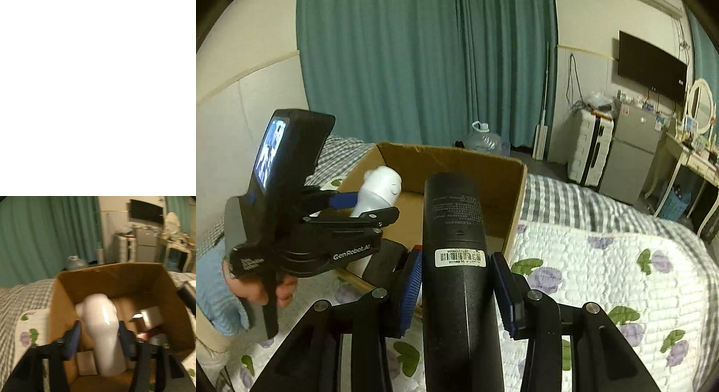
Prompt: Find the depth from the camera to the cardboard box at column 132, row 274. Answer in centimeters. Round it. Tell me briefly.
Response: Roughly 17 centimeters.

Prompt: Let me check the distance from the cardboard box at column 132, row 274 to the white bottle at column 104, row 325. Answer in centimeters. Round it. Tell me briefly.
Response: 12 centimeters or so.

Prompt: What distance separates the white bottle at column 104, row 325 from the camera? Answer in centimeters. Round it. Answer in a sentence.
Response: It's about 9 centimeters away.

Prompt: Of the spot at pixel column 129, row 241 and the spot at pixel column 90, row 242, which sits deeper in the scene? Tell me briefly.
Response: the spot at pixel column 90, row 242

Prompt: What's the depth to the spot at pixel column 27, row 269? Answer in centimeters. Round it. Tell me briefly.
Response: Approximately 85 centimeters.

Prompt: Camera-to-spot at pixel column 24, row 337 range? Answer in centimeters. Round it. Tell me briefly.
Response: 17 centimeters from the camera.

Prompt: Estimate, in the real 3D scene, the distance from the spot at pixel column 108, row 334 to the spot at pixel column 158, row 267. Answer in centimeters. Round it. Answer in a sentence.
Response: The distance is about 16 centimeters.

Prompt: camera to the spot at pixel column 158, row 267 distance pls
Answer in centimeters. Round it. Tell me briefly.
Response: 15 centimeters.

